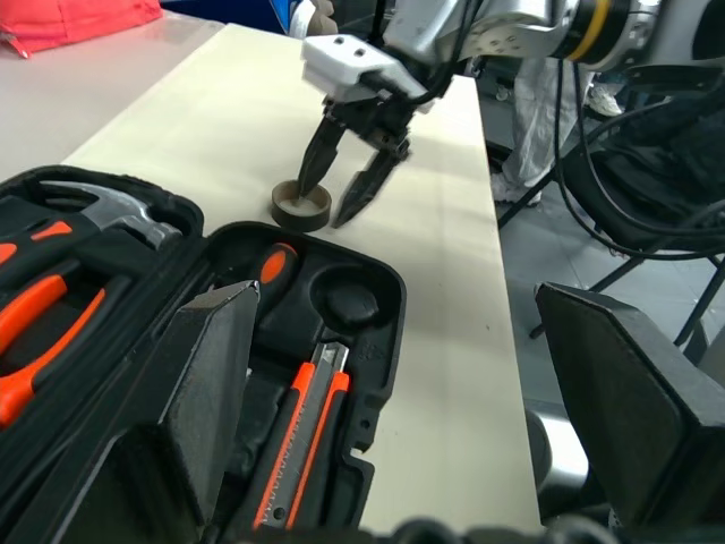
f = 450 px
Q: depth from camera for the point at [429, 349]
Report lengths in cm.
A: 30 centimetres
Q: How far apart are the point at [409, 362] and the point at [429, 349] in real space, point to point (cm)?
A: 2 centimetres
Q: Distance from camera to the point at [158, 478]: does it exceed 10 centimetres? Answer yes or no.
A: no
